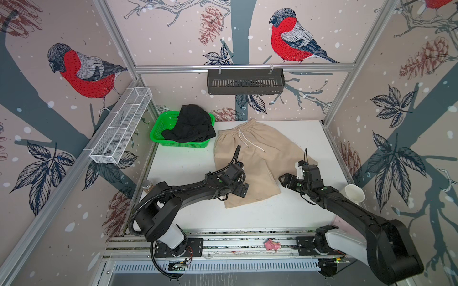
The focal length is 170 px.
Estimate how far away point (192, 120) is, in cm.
113.9
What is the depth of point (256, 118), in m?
1.236
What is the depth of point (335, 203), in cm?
56.9
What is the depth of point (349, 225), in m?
0.523
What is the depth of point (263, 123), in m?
1.224
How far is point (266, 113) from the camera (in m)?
1.230
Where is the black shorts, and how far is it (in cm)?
(193, 124), 114.2 cm
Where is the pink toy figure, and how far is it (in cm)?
(269, 245), 72.4 cm
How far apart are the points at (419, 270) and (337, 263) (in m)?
0.362
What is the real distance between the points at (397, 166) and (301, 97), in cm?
61.1
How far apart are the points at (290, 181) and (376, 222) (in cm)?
35.4
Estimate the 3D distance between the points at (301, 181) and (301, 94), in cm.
60.0
